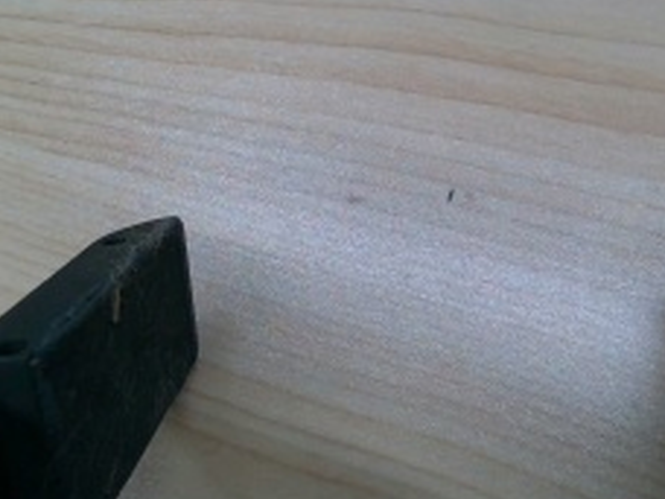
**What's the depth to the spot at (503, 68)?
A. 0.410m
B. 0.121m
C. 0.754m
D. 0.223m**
B

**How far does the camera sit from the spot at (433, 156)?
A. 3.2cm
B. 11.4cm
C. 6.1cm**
B

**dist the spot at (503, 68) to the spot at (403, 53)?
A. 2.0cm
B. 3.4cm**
A

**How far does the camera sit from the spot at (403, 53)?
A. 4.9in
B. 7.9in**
A

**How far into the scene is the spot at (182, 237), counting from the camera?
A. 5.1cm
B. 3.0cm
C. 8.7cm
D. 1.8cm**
C

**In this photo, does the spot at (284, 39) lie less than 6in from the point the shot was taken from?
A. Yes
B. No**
A

